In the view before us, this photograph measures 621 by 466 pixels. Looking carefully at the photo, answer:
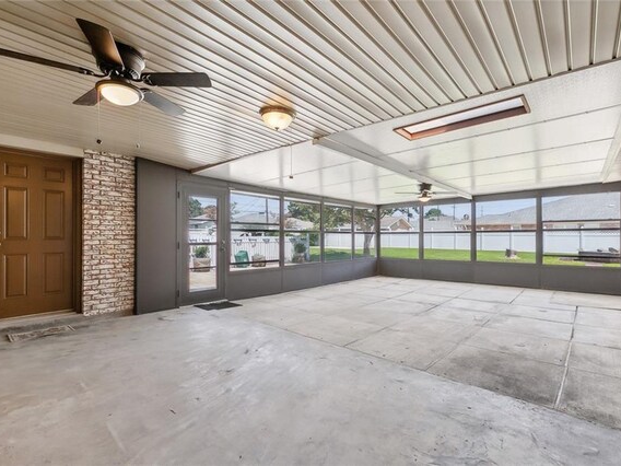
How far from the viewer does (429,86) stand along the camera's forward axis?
2.84 metres

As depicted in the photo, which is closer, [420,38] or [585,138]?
[420,38]

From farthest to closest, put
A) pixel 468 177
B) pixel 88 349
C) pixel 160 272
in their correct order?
pixel 468 177 > pixel 160 272 > pixel 88 349

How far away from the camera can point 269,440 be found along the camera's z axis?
6.79 ft

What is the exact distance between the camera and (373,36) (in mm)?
2190

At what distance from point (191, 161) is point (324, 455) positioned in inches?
196

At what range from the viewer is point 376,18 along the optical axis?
2.00m

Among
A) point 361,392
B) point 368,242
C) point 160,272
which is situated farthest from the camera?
point 368,242

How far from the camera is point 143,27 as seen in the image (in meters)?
2.05

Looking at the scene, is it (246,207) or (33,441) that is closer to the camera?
(33,441)

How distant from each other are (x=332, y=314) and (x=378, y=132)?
10.6ft

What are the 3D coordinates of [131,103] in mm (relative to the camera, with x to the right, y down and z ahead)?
(-1438, -1040, 2482)

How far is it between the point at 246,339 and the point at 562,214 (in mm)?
8653

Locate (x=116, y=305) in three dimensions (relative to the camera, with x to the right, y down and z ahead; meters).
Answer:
(-3.28, 1.23, 5.21)

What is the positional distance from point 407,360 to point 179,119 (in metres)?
3.77

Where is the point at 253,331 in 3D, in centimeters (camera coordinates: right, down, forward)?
(-83, 143, 449)

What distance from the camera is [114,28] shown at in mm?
2077

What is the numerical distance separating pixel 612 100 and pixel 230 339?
4910 millimetres

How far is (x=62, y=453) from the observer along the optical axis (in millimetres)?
1899

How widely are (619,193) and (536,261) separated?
2.34m

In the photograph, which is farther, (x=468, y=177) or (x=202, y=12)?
(x=468, y=177)

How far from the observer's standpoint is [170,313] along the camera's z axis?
18.1 ft

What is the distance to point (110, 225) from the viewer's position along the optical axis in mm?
5196
